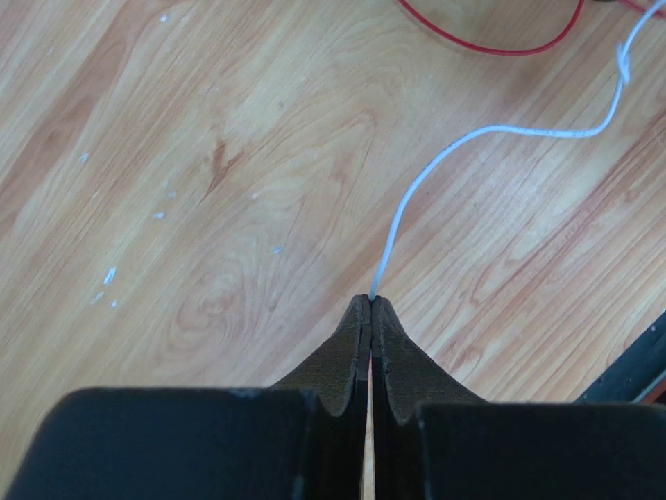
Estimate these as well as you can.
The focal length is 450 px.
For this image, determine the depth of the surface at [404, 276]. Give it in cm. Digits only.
20.6
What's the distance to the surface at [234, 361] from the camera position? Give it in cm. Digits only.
22.0
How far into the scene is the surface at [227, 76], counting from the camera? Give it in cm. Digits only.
19.6
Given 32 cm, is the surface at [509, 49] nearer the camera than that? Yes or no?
yes
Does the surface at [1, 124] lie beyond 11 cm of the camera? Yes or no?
yes
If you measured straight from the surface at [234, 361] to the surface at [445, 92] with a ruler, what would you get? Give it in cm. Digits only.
15.7
